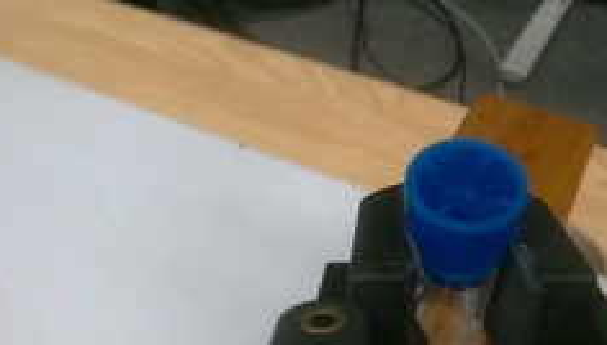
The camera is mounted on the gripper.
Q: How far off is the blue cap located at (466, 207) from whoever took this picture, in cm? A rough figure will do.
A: 7 cm
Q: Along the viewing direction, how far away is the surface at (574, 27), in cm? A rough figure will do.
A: 141 cm
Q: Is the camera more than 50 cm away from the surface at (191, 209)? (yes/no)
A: no
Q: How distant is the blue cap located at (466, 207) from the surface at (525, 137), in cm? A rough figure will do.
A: 8 cm
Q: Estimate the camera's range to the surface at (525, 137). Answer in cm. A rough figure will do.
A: 14 cm
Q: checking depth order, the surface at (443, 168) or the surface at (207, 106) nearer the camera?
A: the surface at (443, 168)
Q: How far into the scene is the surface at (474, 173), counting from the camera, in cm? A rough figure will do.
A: 7 cm
